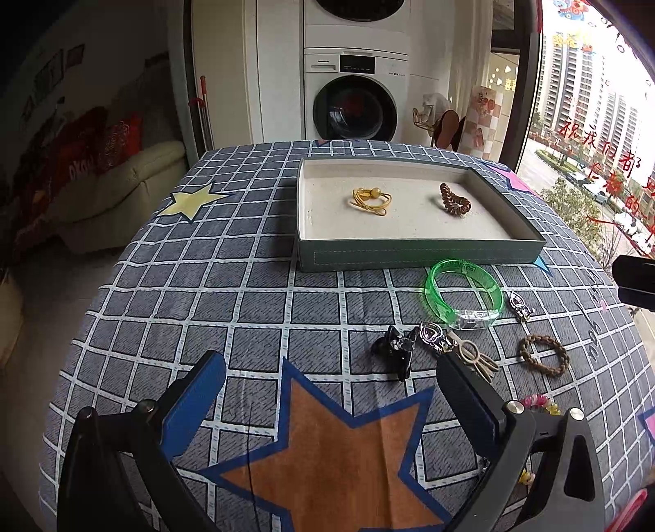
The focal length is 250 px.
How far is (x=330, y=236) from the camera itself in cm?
26.0

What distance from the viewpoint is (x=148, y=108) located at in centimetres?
93.6

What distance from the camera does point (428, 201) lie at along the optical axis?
0.318m

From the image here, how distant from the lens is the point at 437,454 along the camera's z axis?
0.391ft

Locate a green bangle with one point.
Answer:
(463,293)

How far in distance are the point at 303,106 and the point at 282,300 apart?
1.441 metres

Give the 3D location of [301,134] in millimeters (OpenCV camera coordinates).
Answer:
(-177, -883, 1345)

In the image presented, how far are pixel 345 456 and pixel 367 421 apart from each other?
1.04 inches

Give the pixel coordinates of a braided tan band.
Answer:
(545,355)

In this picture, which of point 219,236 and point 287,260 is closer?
point 287,260

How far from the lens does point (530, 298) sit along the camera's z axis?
0.668ft

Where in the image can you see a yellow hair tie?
(371,201)

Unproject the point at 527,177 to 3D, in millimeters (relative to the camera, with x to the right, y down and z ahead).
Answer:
(1112, -579, 1020)

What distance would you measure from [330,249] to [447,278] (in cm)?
11.5

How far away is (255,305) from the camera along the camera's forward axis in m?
0.199

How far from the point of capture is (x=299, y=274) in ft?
0.733

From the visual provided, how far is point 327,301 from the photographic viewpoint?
0.204 m

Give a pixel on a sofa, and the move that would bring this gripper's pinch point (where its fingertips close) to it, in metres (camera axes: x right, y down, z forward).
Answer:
(122, 192), offset (-0.871, -0.400, 0.615)

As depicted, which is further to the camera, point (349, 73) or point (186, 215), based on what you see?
point (349, 73)

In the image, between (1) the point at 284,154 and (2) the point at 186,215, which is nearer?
(2) the point at 186,215

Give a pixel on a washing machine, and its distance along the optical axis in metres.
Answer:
[356,94], 1.072 metres

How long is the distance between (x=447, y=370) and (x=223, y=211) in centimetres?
31.1

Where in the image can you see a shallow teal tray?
[418, 256]
